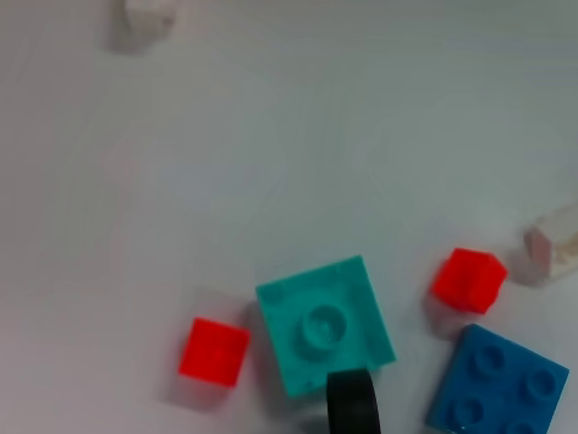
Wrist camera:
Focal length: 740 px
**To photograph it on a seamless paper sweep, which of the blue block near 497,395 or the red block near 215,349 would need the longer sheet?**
The blue block.

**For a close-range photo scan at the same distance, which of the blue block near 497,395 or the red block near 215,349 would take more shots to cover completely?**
The blue block.

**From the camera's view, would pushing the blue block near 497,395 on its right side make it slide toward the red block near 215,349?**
Yes.

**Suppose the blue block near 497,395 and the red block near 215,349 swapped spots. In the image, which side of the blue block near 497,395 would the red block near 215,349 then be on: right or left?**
Right.

